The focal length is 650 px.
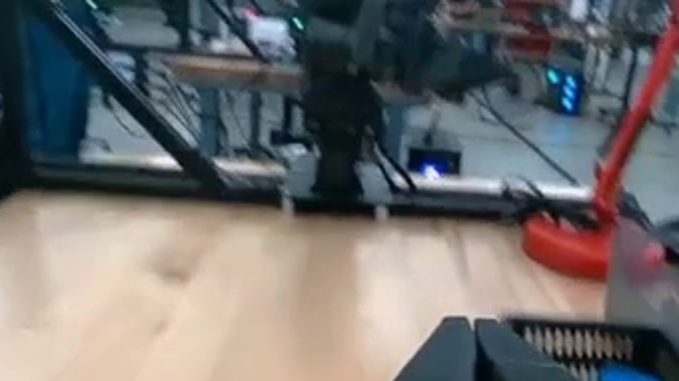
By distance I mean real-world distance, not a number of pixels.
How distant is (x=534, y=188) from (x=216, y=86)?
150.1 cm

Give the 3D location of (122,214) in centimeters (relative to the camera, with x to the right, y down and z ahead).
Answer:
(-22.4, 2.7, 70.8)

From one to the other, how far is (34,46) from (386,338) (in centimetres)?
52.1

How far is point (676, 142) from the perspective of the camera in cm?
529.9

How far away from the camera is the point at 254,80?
206.4 cm

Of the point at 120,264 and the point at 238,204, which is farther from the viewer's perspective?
the point at 238,204

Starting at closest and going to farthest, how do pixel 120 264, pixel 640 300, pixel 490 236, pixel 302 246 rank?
pixel 640 300 → pixel 120 264 → pixel 302 246 → pixel 490 236

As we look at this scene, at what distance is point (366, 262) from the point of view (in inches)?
24.63

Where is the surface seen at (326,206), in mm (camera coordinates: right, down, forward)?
(-12, 19, 750)

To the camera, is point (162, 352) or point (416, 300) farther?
point (416, 300)

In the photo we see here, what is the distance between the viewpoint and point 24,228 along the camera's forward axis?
0.657m

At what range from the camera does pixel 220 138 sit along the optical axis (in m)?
2.158

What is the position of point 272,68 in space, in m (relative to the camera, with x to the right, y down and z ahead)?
(-0.200, -0.377, 2.098)

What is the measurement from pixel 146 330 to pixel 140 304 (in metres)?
0.042

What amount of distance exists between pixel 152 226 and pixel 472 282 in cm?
32.7

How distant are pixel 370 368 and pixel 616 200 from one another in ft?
1.239

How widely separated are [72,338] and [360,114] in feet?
1.239

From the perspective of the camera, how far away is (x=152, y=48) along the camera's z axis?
2.245m

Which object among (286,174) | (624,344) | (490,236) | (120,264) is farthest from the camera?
(286,174)

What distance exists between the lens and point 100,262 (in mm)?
594

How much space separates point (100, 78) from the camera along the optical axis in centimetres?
73.2

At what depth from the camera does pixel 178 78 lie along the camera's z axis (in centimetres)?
212.5

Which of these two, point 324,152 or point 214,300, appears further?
point 324,152
